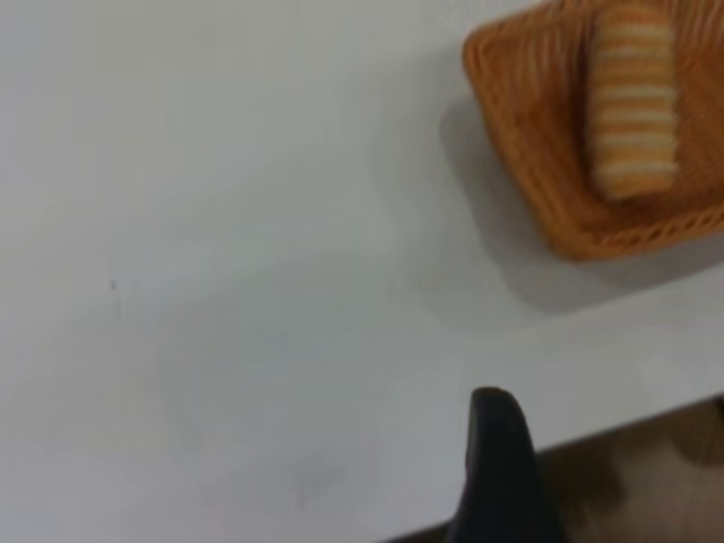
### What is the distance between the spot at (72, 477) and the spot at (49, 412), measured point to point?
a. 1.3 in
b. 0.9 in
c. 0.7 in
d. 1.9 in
d

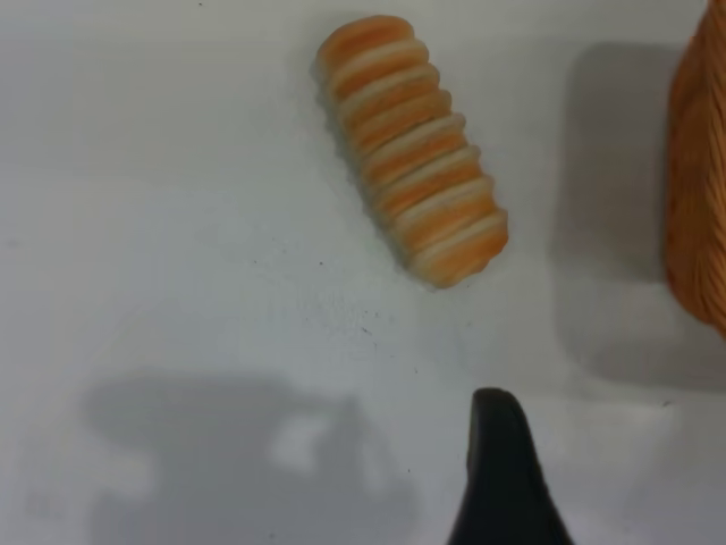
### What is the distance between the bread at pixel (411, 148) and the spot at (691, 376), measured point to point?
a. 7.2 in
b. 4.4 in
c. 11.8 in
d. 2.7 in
a

